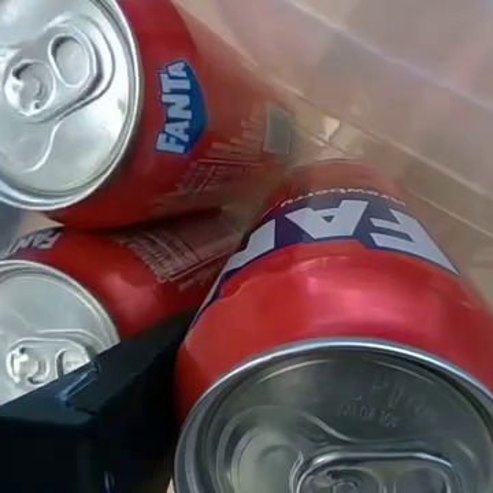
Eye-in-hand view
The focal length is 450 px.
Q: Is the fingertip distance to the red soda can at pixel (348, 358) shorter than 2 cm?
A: nope
